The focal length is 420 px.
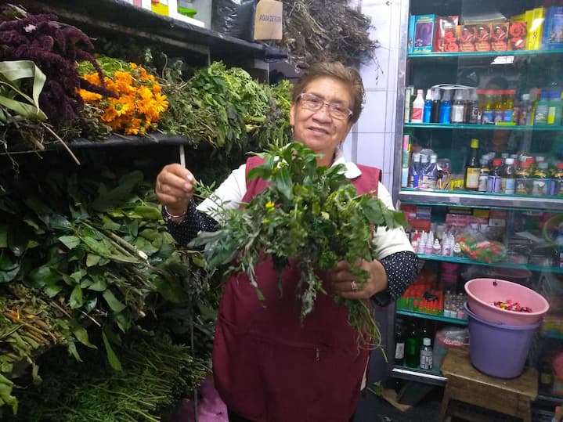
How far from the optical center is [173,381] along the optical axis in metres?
1.54

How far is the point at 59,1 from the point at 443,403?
8.97 ft

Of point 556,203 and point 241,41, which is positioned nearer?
point 241,41

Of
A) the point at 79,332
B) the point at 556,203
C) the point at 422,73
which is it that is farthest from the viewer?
the point at 422,73

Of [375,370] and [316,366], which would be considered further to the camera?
[375,370]

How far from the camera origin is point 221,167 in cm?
217

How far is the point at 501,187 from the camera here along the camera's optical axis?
2.58 m

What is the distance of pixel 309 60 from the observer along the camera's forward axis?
112 inches

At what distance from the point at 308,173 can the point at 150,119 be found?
64cm

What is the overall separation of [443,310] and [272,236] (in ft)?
7.53

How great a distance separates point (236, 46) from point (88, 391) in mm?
1651

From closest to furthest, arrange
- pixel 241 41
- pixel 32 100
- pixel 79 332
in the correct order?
1. pixel 32 100
2. pixel 79 332
3. pixel 241 41

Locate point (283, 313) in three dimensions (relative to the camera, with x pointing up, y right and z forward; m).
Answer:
(-0.31, 0.00, 1.28)

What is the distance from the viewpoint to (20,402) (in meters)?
1.23

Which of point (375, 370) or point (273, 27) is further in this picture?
point (375, 370)

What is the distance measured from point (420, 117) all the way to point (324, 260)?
2058 millimetres

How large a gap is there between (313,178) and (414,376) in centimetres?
230

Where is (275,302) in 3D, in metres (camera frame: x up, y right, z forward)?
(-0.28, -0.02, 1.28)

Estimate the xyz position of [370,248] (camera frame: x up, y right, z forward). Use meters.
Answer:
(-0.09, 0.23, 1.06)

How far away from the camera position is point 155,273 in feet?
4.50

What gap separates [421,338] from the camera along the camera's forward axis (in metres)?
2.92

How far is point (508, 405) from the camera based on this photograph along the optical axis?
2.34 metres

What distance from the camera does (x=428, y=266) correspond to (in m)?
2.97
